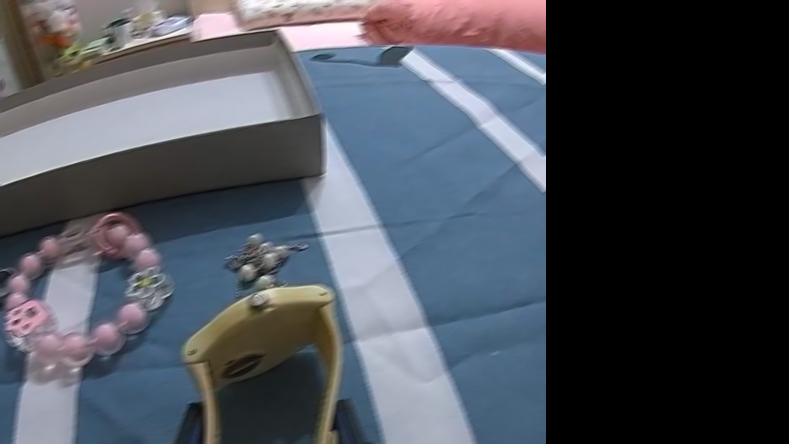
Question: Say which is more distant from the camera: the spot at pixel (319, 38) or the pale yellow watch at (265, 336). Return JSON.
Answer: {"estimate": "spot at pixel (319, 38)"}

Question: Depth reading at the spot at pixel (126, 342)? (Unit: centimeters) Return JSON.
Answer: {"estimate_cm": 15.2}

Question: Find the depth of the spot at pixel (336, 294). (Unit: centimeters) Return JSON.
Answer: {"estimate_cm": 15.9}

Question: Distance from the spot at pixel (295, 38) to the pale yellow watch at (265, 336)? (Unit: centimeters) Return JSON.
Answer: {"estimate_cm": 154.9}

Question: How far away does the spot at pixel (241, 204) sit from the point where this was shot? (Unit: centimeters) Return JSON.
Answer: {"estimate_cm": 21.0}

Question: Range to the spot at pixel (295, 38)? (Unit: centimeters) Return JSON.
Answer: {"estimate_cm": 148.8}

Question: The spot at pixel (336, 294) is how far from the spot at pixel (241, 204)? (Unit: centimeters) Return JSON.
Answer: {"estimate_cm": 7.4}

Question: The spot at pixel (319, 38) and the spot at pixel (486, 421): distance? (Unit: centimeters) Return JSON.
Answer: {"estimate_cm": 153.9}

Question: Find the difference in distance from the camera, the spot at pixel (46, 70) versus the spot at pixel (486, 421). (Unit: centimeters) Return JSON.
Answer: {"estimate_cm": 181.3}

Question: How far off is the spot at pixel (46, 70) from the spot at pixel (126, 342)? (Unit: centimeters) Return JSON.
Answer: {"estimate_cm": 226.7}

